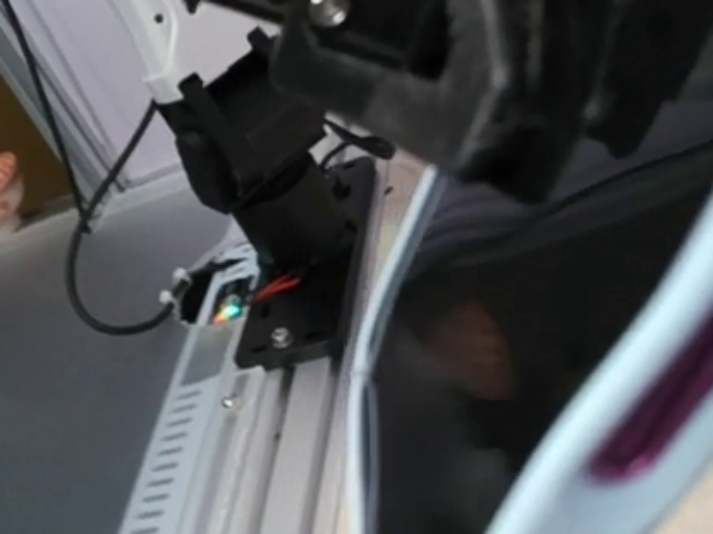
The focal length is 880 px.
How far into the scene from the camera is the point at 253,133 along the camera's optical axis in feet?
1.548

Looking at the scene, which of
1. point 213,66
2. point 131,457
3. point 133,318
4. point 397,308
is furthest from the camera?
point 133,318

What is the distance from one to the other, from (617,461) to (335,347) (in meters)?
0.429

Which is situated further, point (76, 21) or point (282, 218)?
point (76, 21)

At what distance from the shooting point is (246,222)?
53.4 cm

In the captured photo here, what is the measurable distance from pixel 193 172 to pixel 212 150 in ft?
0.081

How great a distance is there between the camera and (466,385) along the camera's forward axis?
3.69 inches

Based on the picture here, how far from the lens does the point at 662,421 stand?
59 mm

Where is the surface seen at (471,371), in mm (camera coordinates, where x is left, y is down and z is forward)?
(-12, 11, 93)

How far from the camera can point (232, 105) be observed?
0.465 metres

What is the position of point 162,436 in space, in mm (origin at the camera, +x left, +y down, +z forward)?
(113, 98, 499)

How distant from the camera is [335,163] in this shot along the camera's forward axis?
660 millimetres

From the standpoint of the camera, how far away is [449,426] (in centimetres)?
9.4

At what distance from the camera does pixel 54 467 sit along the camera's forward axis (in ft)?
1.717

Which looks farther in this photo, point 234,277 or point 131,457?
point 234,277

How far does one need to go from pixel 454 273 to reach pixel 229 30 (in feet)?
1.265

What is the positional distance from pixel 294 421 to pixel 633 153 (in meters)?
0.396

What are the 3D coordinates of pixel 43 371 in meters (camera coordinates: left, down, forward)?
(0.227, 0.076, 0.618)

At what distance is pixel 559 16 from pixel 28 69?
0.714 metres

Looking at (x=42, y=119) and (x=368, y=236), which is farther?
(x=42, y=119)

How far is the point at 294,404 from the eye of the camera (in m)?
0.472

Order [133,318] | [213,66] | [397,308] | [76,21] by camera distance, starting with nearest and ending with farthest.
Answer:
[397,308] < [213,66] < [133,318] < [76,21]

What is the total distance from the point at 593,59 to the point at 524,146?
1.2cm
